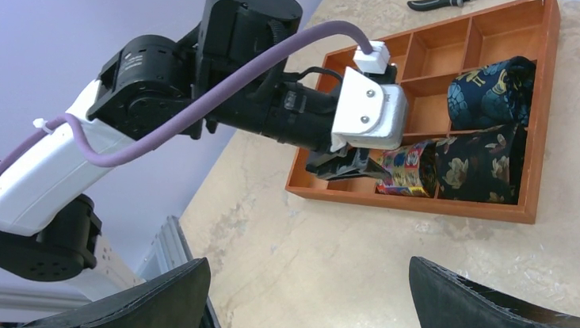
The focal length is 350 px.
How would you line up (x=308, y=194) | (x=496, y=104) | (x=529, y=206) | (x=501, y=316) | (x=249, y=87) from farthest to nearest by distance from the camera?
1. (x=308, y=194)
2. (x=496, y=104)
3. (x=529, y=206)
4. (x=249, y=87)
5. (x=501, y=316)

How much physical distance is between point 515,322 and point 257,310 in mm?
564

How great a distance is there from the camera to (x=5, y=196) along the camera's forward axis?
32.8 cm

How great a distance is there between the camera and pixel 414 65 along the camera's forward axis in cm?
50.0

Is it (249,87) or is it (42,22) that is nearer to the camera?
(249,87)

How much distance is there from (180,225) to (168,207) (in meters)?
0.065

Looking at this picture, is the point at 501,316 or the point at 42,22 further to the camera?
the point at 42,22

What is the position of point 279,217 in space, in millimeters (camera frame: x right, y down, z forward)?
(-19, 98, 628)

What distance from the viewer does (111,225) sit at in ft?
2.836

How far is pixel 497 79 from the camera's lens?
341 millimetres

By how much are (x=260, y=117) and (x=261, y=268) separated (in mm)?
384

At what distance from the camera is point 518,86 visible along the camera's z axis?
0.344m

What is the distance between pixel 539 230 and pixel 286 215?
0.386 metres

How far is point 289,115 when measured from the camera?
30.3 centimetres

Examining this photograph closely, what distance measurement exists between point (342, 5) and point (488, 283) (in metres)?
0.611

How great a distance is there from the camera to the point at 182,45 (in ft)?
1.003

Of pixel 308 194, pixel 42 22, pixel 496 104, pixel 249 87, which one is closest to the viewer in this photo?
pixel 249 87

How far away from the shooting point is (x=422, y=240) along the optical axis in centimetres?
42.0

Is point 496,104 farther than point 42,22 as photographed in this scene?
No

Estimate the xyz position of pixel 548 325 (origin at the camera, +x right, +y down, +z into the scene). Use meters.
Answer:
(0.052, 0.032, 0.064)

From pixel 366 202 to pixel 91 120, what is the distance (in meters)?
0.340

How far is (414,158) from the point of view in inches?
15.13

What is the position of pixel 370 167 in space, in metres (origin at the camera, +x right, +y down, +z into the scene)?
(0.079, 0.004, 0.332)
